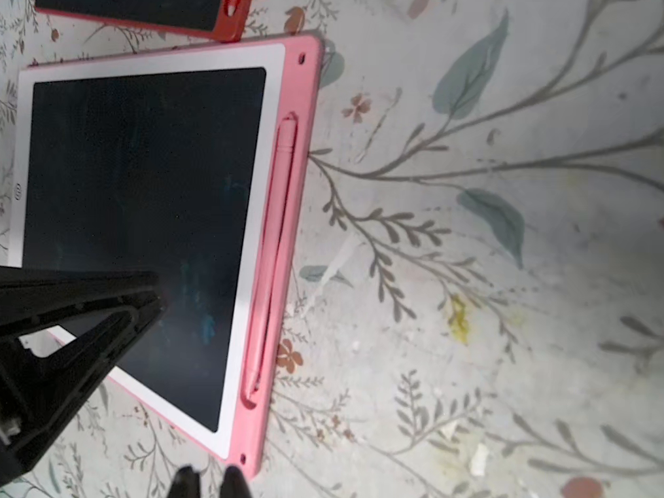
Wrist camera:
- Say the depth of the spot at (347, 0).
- 7.1 inches, roughly.
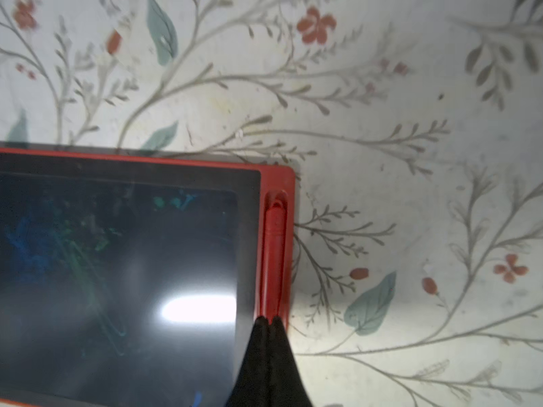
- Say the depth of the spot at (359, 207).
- 4.1 inches, roughly.
